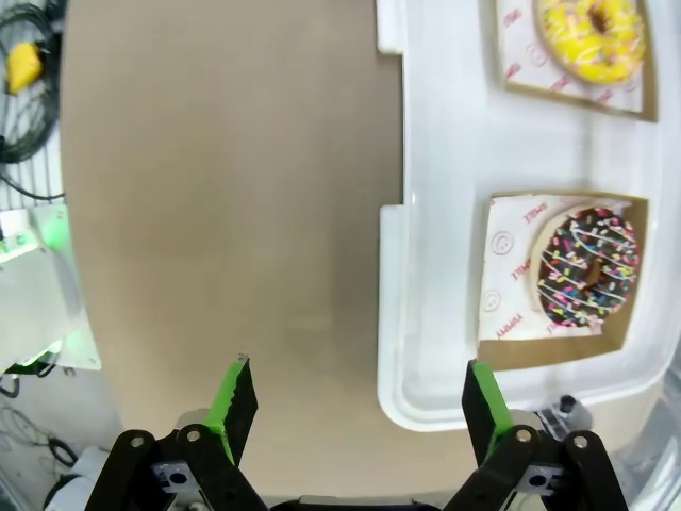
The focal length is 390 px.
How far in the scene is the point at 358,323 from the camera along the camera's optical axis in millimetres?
300

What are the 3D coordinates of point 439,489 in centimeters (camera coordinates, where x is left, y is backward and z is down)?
(-10.8, -36.7, 24.6)

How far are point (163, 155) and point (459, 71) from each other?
220 millimetres

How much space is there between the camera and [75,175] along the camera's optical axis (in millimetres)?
259

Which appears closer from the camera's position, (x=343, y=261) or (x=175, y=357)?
(x=343, y=261)

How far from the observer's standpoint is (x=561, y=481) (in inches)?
3.25

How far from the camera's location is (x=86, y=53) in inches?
9.04

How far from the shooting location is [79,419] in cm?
148.9

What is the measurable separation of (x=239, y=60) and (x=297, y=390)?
266 millimetres

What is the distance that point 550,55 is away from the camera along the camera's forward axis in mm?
226

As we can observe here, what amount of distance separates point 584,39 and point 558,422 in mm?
293

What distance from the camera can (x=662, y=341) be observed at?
0.958ft

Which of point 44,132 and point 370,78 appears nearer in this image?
point 370,78

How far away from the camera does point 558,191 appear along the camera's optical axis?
0.238 m

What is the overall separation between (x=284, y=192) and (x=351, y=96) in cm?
8.2

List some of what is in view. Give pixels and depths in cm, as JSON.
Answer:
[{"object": "paper liner", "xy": [509, 270], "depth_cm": 27.8}]

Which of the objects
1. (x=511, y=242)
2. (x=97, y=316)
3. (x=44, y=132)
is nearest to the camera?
(x=511, y=242)

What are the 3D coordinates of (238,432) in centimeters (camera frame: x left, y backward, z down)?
(3.4, -11.6, 5.5)
